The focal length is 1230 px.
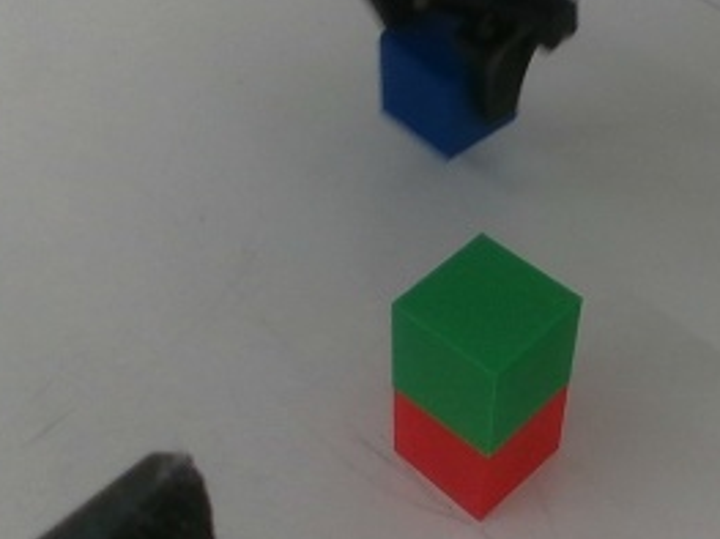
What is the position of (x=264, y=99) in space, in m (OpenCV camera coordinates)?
(-0.052, -0.092, 0.677)

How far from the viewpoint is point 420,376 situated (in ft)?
1.531

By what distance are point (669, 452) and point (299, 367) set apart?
0.166m

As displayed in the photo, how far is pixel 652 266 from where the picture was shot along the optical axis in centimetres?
59.6

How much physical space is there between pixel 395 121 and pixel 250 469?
19.5 centimetres

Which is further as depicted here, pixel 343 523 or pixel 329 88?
pixel 329 88

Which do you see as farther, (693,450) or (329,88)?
(329,88)

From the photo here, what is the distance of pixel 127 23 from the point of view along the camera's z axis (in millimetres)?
722

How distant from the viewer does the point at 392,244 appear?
606 millimetres

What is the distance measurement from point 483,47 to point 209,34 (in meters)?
0.225

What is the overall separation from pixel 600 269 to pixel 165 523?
19.88 inches

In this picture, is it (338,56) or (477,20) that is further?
(338,56)

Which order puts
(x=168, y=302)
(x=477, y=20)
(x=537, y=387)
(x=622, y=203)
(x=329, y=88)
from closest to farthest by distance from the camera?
1. (x=537, y=387)
2. (x=477, y=20)
3. (x=168, y=302)
4. (x=622, y=203)
5. (x=329, y=88)

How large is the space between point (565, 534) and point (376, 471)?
0.082 meters

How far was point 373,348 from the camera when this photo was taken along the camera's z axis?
56.3cm

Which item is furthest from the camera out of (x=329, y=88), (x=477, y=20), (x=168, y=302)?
(x=329, y=88)

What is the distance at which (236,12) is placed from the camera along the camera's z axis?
2.398 ft

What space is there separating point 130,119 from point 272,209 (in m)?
0.101

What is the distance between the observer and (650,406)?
0.539 metres

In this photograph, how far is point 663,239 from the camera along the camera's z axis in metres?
0.607

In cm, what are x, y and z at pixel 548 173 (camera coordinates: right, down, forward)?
(9.8, -5.0, 64.0)

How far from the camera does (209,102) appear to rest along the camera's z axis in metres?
0.675

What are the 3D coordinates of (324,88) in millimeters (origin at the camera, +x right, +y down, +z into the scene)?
(-20, -100, 685)
